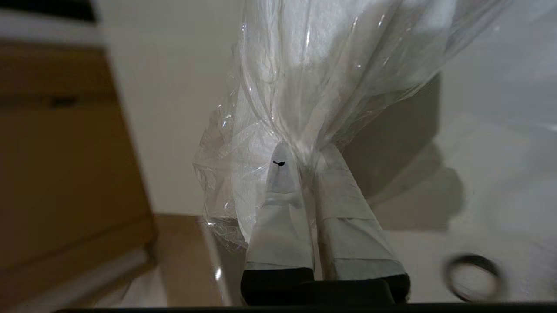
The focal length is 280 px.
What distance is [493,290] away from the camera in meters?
0.37
